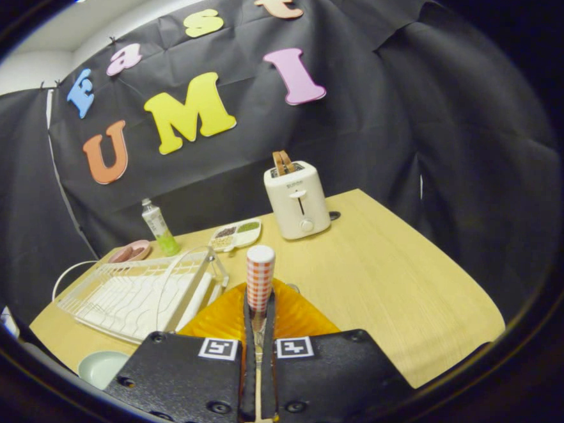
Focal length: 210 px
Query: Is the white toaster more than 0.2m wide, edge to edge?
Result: No.
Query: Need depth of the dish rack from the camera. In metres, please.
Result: Approximately 0.360m.
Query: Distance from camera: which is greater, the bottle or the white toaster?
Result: The more distant is the bottle.
